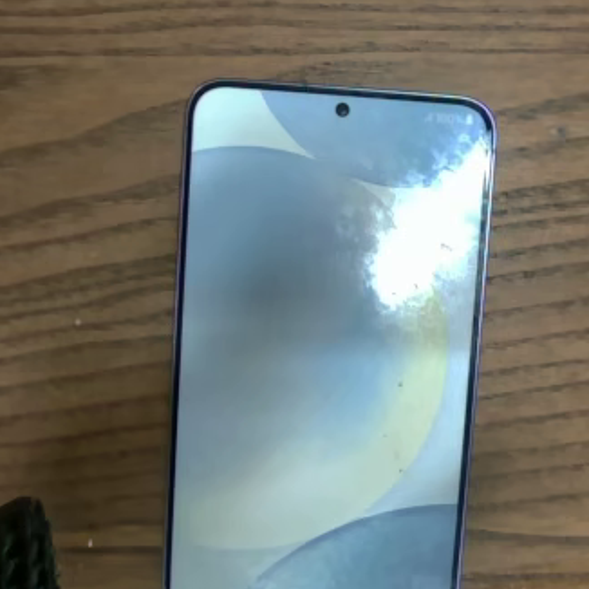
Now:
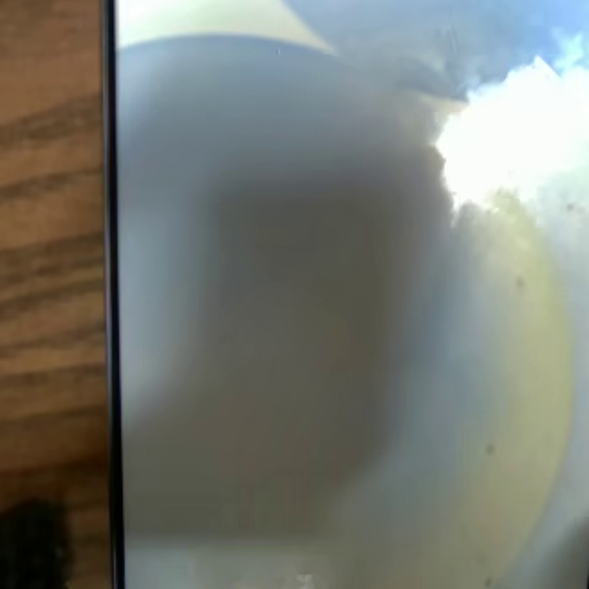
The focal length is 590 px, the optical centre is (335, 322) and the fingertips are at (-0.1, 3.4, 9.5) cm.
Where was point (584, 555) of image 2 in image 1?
[457, 458]
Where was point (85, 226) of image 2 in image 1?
[162, 251]
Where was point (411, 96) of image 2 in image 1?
[354, 182]
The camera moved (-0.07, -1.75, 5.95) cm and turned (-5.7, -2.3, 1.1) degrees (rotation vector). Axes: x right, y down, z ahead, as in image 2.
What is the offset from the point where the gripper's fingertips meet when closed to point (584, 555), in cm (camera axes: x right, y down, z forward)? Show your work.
In image 1: (457, 458)
Lens distortion: small
With the camera's turn undone = (457, 458) rotated by (5.7, 2.3, -1.1) degrees = (482, 396)
Shift in y = 396 - 555 = -159 px
Pixels from centre = 396 - 322 = 74 px
Depth = (focal length * move down - pixels from centre * move ahead) / shift = (590 * (-1.75) - 74 * 5.95) / (-159) = (-1032.5 - 440.3) / (-159) = -1472.8 / (-159) = 9.3 cm
Right of the camera = (x - centre x) * depth / focal length = (584 - 335) * 9.3 / 590 = 3.9 cm
Down from the camera = (y - centre y) * depth / focal length = (555 - 322) * 9.3 / 590 = 3.7 cm
From the fingertips = (right, down, depth) - fingertips = (3.9, 3.7, 9.3) - (-0.1, 3.4, 9.5) = (4.0, 0.3, -0.2) cm
Between the fingers? maybe
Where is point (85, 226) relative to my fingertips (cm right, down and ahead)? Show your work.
In image 1: (162, 251)
Lens distortion: small
With the camera's turn undone = (162, 251) rotated by (5.7, 2.3, -1.1) degrees = (183, 195)
Shift in x = 183 - 85 = 98 px
Pixels from centre = 183 - 335 = -152 px
Depth = (focal length * move right - pixels from centre * move ahead) / shift = (590 * (-0.07) - (-152) * 5.95) / 98 = (-41.3 - (-904.4)) / 98 = 863.1 / 98 = 8.8 cm
Right of the camera = (x - centre x) * depth / focal length = (85 - 335) * 8.8 / 590 = -3.7 cm
Down from the camera = (y - centre y) * depth / focal length = (226 - 322) * 8.8 / 590 = -1.4 cm
From the fingertips = (right, down, depth) - fingertips = (-3.7, -1.4, 8.8) - (-0.1, 3.4, 9.5) = (-3.6, -4.8, -0.7) cm
Between the fingers? no
